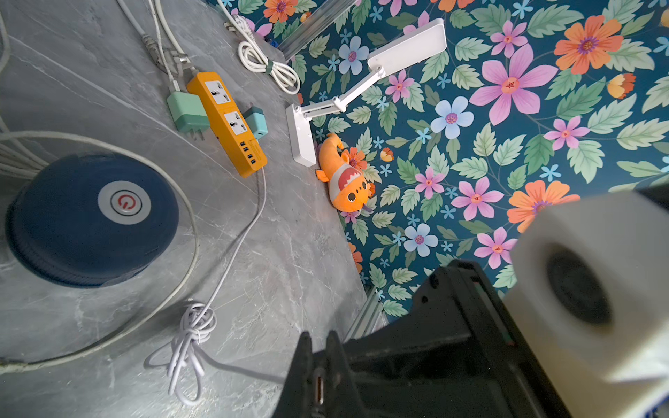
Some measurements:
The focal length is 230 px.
(1) Do you know how far the fingertips are from the orange power strip (m)? Roughly is fine.
Solution: 0.36 metres
